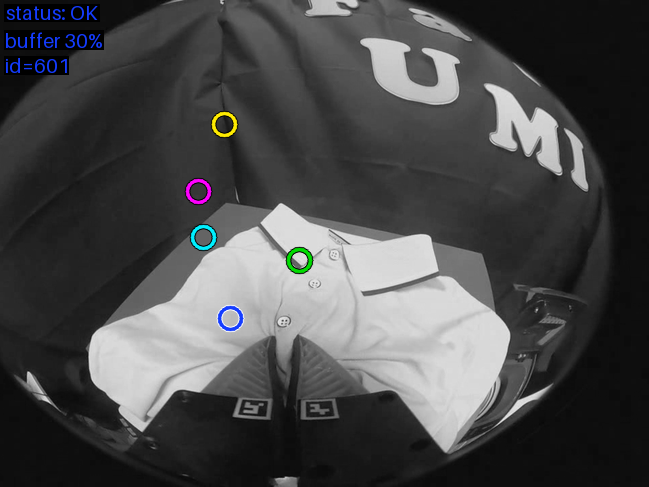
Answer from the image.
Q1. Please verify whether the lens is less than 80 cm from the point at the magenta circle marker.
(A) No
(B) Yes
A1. B

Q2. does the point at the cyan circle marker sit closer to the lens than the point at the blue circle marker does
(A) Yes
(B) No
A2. B

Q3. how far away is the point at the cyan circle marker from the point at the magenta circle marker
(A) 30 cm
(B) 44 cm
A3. B

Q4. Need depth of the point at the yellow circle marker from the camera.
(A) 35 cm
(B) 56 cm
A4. B

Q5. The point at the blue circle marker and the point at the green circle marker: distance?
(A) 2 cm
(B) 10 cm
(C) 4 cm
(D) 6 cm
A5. B

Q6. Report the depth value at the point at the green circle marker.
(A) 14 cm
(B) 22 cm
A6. B

